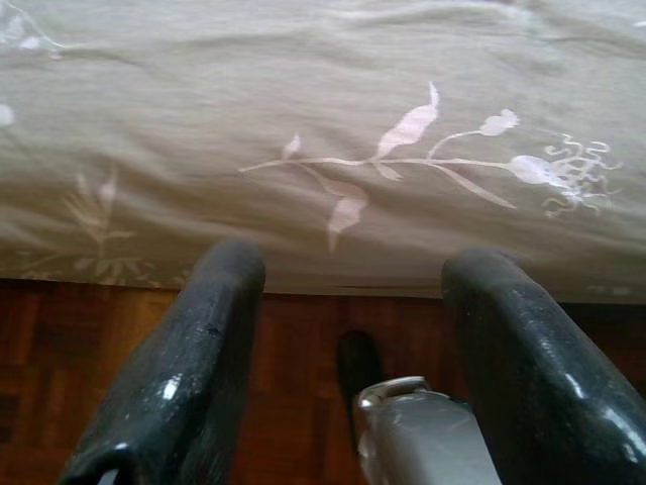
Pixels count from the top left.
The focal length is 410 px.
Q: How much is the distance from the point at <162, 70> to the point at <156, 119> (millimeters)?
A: 40
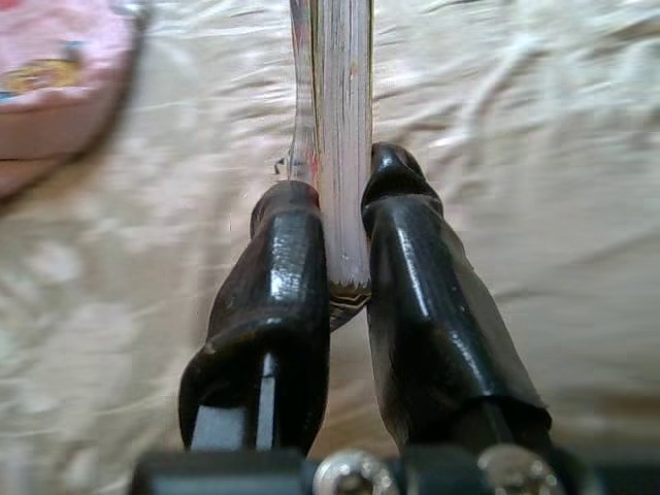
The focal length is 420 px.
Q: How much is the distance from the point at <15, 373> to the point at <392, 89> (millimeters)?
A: 460
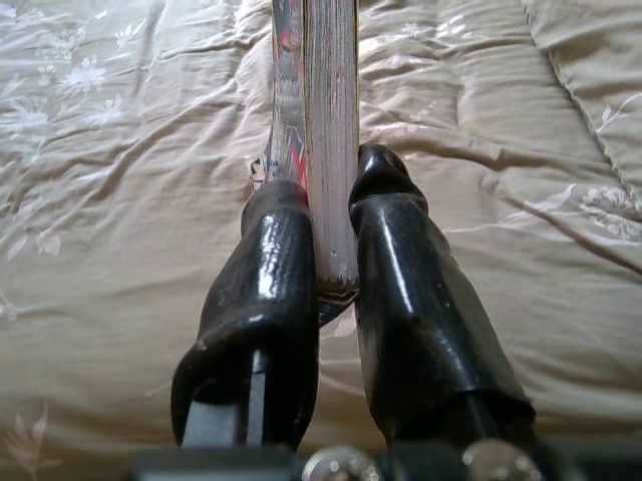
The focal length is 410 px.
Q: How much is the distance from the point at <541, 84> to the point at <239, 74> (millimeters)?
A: 387
